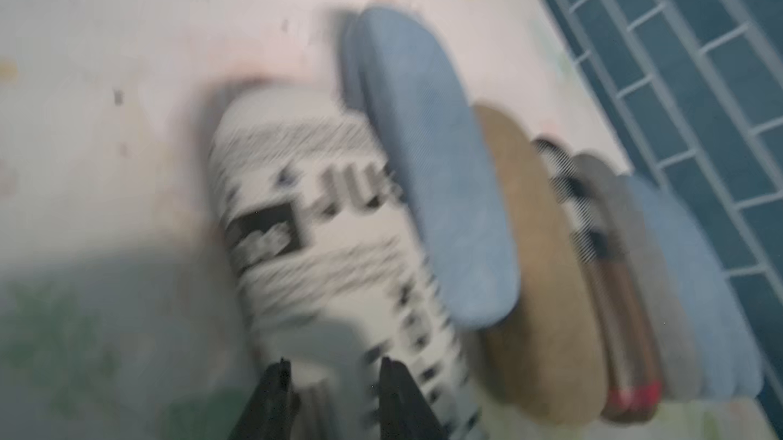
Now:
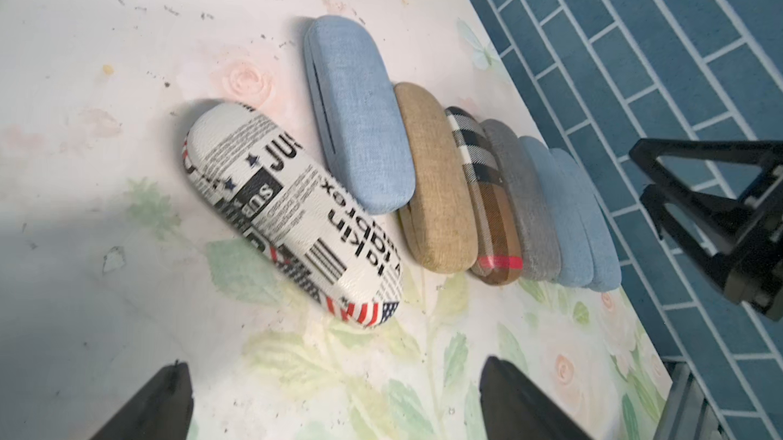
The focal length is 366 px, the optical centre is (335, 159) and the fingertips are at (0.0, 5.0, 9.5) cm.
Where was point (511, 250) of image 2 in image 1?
[649, 369]
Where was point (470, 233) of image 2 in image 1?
[596, 355]
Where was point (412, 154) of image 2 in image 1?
[511, 225]
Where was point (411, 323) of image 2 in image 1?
out of view
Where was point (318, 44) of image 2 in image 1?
[372, 45]
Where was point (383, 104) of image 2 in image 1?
[468, 142]
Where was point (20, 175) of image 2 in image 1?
out of view
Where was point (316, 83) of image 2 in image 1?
[364, 99]
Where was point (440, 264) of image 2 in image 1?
[561, 420]
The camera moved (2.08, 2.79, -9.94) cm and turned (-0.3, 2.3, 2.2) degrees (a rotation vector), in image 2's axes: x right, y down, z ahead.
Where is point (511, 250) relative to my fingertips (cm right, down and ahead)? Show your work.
Same point in image 1: (649, 369)
Lens distortion: small
With the camera's turn undone = (649, 369) rotated by (0.3, -2.3, -2.2) degrees = (631, 348)
Disparity in x = 631 - 511 = 120 px
Pixels from centre = 631 - 335 = 296 px
Depth = (focal length · move right - pixels from centre · move ahead) / disparity = (366 · 2.08 - 296 · (-9.94)) / 120 = (761.28 - (-2942.24)) / 120 = 3703.52 / 120 = 30.9 cm
Right of the camera ≈ 14.9 cm
Down from the camera ≈ 7.1 cm
From the fingertips = (right, down, depth) - fingertips = (14.9, 7.1, 30.9) - (0.0, 5.0, 9.5) = (14.9, 2.1, 21.4) cm
Between the fingers? no
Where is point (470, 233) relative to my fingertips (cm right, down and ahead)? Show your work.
Same point in image 1: (596, 355)
Lens distortion: small
With the camera's turn undone = (596, 355) rotated by (0.3, -2.3, -2.2) degrees = (581, 338)
Disparity in x = 581 - 470 = 111 px
Pixels from centre = 581 - 335 = 246 px
Depth = (focal length · move right - pixels from centre · move ahead) / disparity = (366 · 2.08 - 246 · (-9.94)) / 111 = (761.28 - (-2445.24)) / 111 = 3206.52 / 111 = 28.9 cm
Right of the camera ≈ 10.7 cm
Down from the camera ≈ 5.5 cm
From the fingertips = (right, down, depth) - fingertips = (10.7, 5.5, 28.9) - (0.0, 5.0, 9.5) = (10.7, 0.5, 19.4) cm
Between the fingers? no
